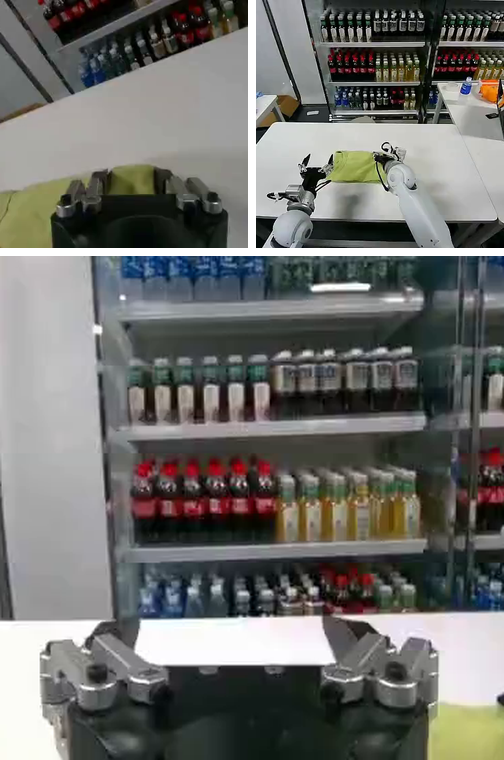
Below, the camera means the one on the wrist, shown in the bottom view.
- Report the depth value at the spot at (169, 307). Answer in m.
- 1.29 m
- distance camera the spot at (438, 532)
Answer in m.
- 1.34 m
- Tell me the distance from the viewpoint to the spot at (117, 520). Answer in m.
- 1.24 m
